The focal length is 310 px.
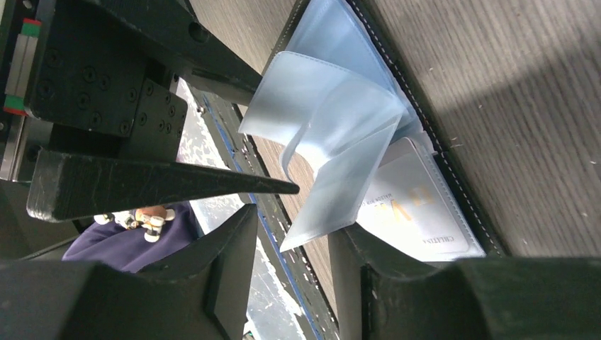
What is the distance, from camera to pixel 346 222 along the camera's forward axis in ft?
0.363

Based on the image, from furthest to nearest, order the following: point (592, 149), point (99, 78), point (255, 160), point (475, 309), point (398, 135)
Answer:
1. point (255, 160)
2. point (398, 135)
3. point (99, 78)
4. point (592, 149)
5. point (475, 309)

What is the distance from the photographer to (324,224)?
124mm

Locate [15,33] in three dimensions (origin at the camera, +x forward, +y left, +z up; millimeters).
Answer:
(94, 87, 43)

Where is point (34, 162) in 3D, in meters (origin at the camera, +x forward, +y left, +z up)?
(0.102, 0.088, 0.004)

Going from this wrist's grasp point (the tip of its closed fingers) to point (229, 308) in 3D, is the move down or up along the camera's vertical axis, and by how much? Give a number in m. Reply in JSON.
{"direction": "down", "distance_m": 0.020}

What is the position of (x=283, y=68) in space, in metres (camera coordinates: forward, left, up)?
(0.128, 0.006, 0.044)

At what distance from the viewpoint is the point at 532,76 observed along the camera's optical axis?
0.303ft

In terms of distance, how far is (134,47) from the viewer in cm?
12.5

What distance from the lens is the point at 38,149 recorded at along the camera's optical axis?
0.102m

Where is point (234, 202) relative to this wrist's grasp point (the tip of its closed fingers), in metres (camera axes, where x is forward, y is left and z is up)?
(0.285, 0.085, -0.023)

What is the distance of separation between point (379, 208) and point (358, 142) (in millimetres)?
38

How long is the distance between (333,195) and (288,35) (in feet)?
0.346

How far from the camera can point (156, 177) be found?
0.407 ft

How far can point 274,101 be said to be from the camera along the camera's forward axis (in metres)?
0.147

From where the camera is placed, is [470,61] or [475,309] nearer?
[475,309]

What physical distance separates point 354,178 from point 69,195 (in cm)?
10.1

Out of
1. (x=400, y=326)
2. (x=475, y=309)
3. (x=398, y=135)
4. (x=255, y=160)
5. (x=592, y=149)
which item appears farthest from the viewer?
(x=255, y=160)

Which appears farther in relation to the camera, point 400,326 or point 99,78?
point 99,78

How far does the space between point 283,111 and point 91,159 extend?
8.5cm

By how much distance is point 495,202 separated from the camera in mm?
118

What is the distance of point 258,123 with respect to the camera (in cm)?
16.4

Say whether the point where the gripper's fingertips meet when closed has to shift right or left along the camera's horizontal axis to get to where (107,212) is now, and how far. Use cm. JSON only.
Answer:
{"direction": "left", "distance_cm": 6.5}

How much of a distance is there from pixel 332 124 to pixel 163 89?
0.284 ft

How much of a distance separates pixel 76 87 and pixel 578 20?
15.2 centimetres

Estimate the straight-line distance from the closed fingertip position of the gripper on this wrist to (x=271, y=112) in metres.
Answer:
0.050

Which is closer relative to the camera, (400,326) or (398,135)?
(400,326)
